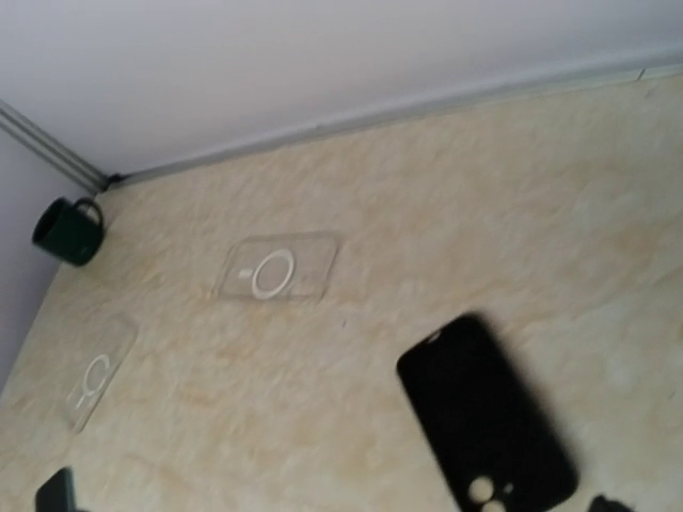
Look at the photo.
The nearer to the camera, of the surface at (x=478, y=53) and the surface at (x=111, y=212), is the surface at (x=478, y=53).
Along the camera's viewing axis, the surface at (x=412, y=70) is 554 mm out.
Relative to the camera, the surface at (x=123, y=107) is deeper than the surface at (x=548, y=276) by 378 mm.
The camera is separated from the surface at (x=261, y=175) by 666 mm.
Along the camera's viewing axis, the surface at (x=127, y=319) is 678 mm out.
